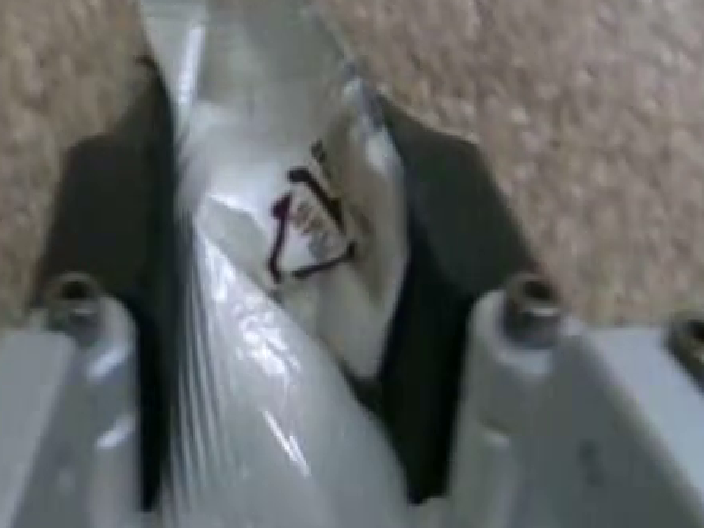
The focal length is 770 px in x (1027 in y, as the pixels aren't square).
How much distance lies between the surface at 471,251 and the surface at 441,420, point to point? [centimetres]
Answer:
1.5 cm
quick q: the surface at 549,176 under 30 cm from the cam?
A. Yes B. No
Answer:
A. Yes
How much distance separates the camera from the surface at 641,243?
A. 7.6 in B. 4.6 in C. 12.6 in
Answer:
B. 4.6 in
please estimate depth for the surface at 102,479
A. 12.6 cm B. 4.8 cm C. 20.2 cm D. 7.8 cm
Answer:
D. 7.8 cm
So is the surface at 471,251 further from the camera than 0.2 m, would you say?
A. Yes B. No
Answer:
B. No
